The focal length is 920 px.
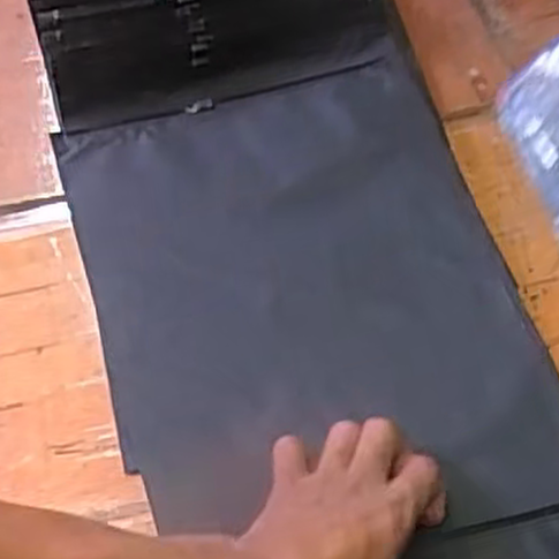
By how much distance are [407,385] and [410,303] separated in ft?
0.183

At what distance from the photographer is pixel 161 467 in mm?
540

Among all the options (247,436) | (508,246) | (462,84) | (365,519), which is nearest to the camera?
(365,519)

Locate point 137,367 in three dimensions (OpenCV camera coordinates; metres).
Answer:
(-0.087, 0.054, 0.569)

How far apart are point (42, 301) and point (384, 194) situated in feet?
0.785

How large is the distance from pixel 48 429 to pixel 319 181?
0.238 metres

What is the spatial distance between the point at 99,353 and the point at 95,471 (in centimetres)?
7.9

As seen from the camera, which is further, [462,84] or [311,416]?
[462,84]

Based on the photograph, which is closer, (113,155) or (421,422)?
(421,422)

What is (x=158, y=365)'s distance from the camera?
57.0 cm

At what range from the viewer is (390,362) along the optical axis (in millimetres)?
569

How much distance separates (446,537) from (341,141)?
0.928 feet

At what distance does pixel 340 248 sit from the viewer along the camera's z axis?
23.67 inches

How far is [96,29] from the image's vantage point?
0.664m

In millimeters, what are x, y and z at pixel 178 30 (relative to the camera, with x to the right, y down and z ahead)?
(-73, -179, 677)

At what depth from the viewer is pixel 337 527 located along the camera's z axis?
44.7 centimetres

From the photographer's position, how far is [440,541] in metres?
0.508

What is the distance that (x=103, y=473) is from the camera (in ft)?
1.785

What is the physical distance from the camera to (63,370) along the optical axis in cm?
58.4

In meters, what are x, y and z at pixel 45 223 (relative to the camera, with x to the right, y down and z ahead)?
(-0.161, -0.038, 0.646)

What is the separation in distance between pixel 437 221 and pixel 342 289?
8.5 centimetres

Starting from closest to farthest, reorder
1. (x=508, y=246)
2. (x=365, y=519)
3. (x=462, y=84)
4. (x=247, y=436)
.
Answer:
(x=365, y=519)
(x=247, y=436)
(x=508, y=246)
(x=462, y=84)

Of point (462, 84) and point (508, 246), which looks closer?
point (508, 246)
